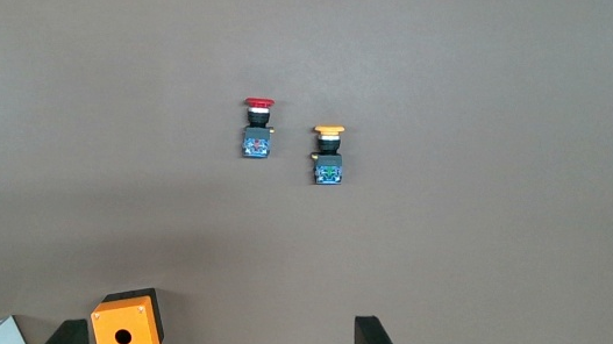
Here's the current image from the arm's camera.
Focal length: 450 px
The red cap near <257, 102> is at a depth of 58.6 centimeters.
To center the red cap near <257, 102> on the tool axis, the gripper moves 2.3 centimeters to the right and 8.7 centimeters up.
